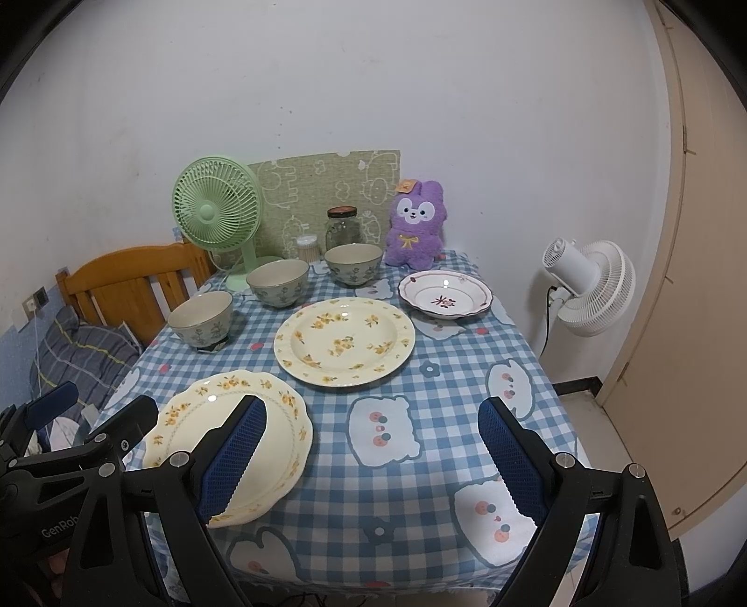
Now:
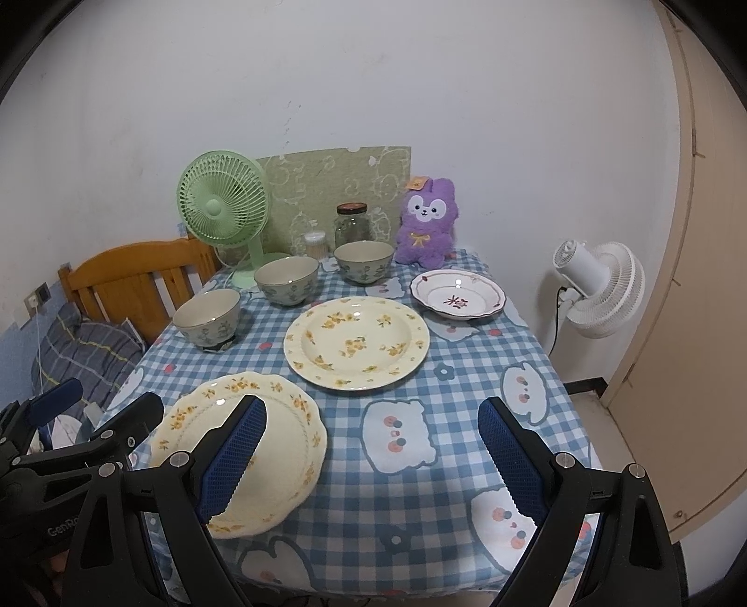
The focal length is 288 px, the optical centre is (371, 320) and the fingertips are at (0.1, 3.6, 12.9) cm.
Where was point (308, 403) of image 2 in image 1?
[296, 399]
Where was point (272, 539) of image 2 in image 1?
[260, 530]
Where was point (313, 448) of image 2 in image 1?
[299, 441]
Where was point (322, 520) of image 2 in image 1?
[308, 512]
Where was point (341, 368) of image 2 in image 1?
[328, 366]
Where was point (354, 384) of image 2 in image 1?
[340, 380]
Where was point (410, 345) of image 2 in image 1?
[396, 344]
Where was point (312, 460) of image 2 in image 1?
[297, 453]
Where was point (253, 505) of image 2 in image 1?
[241, 497]
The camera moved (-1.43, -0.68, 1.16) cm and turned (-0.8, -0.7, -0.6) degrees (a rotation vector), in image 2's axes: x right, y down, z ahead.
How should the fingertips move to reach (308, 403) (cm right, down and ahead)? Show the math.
Match in image 1: (296, 399)
Lens distortion: small
Without the rotation = (296, 399) rotated by (0.8, 0.7, 0.6) degrees = (299, 394)
Parallax in x = 299 - 308 = -9 px, too small to triangulate
Estimated depth ≈ 30.5 cm
Right of the camera ≈ -7.0 cm
Down from the camera ≈ 9.1 cm
From the fingertips = (right, down, depth) - fingertips = (-7.0, 9.1, 30.5) - (0.1, 3.6, 12.9) = (-7.1, 5.5, 17.6) cm
Between the fingers? no
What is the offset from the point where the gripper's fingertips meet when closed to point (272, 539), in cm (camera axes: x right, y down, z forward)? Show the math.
Match in image 1: (260, 530)
Lens distortion: too large to triangulate
Estimated depth ≈ 20.1 cm
Right of the camera ≈ -9.3 cm
Down from the camera ≈ 20.6 cm
From the fingertips = (right, down, depth) - fingertips = (-9.3, 20.6, 20.1) - (0.1, 3.6, 12.9) = (-9.4, 17.0, 7.2) cm
Between the fingers? no
